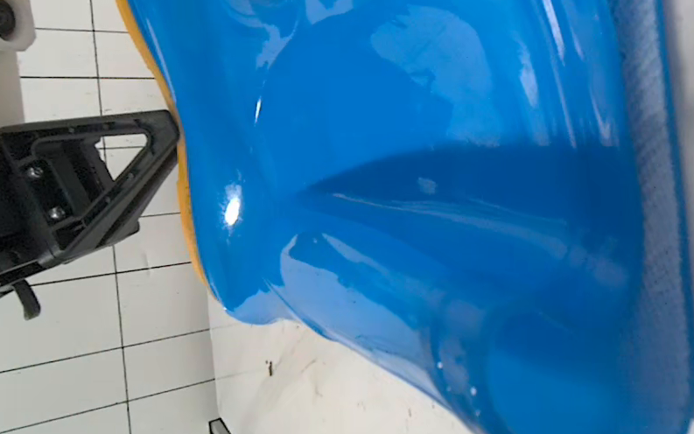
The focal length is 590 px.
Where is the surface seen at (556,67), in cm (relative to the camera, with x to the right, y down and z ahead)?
(4.2, -2.8, 11.0)

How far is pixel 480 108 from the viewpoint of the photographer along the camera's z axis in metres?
0.14

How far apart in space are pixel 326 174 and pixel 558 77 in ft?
0.42

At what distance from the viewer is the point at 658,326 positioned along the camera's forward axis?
104 millimetres

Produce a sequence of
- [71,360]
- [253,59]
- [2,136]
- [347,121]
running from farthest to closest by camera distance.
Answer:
[71,360] → [2,136] → [253,59] → [347,121]

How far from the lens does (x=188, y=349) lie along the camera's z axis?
31.63 inches

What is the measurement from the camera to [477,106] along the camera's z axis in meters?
0.14

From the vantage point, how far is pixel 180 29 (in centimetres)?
29.1

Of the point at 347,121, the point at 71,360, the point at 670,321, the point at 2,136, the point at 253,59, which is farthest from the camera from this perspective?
the point at 71,360

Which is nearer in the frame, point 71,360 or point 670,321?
point 670,321

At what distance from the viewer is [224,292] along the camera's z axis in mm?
300

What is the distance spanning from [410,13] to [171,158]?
21.3cm

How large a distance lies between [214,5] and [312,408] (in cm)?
21.9

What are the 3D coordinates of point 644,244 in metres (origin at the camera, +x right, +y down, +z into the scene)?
(0.058, 0.005, 0.106)

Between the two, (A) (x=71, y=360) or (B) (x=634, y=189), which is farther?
(A) (x=71, y=360)

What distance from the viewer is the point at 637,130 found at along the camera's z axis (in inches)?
4.14

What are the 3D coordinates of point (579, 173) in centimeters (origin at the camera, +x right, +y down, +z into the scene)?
(4.7, -0.8, 11.2)

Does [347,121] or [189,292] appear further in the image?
[189,292]

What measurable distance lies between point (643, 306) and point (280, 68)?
179 millimetres

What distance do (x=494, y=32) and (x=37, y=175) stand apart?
284 millimetres

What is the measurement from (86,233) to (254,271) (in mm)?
112

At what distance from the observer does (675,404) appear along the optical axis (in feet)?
0.33

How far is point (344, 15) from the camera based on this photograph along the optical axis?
0.18 metres
